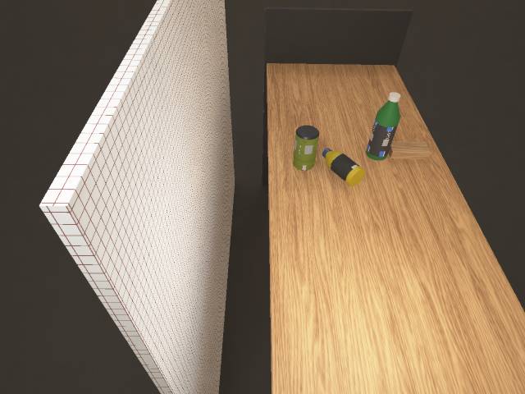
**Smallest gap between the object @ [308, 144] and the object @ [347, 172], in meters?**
0.023

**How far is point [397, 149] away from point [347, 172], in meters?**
0.220

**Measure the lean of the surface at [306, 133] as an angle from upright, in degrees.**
88

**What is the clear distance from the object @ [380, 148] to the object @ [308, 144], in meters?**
0.175

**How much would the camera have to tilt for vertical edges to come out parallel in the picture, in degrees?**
47

